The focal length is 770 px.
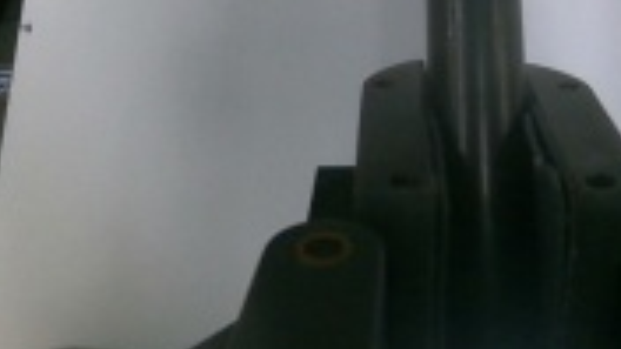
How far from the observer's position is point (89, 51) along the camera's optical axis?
178 mm

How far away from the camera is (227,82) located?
169mm

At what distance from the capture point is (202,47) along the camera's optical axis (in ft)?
0.56

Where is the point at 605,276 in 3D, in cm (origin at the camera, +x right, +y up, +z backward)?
(2.8, -1.0, -7.2)

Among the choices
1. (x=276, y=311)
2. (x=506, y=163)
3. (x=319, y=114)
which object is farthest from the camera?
(x=319, y=114)

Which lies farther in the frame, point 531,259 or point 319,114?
point 319,114

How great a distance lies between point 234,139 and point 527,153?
0.09 m

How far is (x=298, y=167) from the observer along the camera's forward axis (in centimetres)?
16.3

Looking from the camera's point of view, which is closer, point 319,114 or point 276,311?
point 276,311

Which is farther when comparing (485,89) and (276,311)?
(485,89)

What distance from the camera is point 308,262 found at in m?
0.07

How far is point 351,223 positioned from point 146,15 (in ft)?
0.39

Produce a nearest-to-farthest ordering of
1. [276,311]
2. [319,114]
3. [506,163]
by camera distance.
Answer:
1. [276,311]
2. [506,163]
3. [319,114]

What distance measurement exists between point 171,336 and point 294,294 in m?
0.11

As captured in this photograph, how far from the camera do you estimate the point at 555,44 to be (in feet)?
0.49

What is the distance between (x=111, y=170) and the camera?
0.574ft

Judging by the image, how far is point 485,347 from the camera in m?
0.08

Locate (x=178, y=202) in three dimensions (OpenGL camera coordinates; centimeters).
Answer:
(-2.8, -0.5, -17.0)

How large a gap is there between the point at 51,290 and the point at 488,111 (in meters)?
0.12

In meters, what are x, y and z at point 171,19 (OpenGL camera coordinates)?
(-0.031, 0.035, -0.173)

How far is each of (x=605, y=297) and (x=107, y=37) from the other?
0.444ft

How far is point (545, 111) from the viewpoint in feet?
0.28
